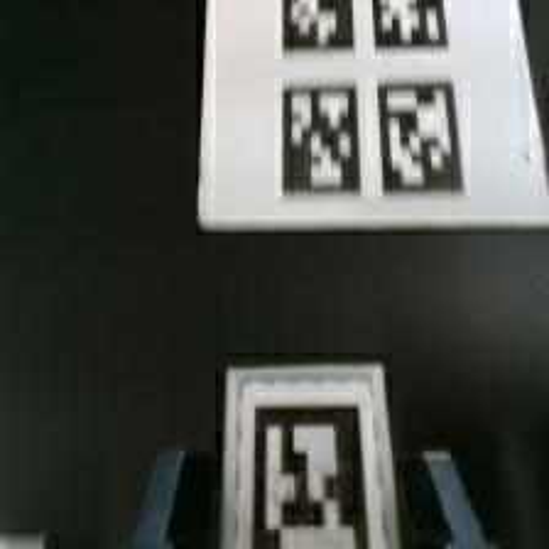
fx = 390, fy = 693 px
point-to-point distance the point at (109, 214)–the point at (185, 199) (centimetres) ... 5
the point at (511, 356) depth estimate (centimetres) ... 21
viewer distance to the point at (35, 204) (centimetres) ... 24
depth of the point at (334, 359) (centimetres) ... 22
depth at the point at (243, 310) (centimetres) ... 22
